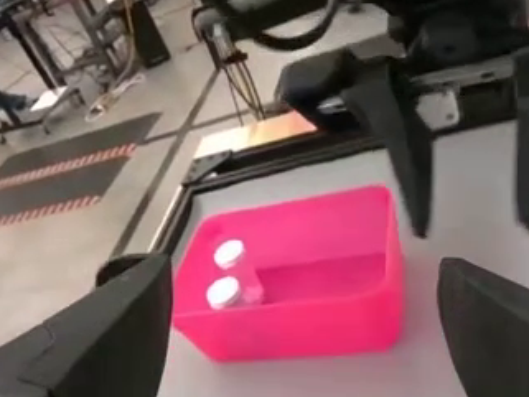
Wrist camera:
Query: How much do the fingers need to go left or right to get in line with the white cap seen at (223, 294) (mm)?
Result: 39 mm left
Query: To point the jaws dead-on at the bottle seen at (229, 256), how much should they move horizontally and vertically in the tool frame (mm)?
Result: 36 mm left, 156 mm down
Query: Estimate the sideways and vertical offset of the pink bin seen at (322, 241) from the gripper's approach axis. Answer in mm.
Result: 46 mm right, 157 mm down
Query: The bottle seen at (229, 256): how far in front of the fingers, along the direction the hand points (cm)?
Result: 31.1 cm
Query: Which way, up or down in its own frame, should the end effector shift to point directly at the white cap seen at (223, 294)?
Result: down
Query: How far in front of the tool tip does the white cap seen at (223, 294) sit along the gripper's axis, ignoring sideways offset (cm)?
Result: 26.8 cm
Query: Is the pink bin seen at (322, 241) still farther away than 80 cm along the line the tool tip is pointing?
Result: no
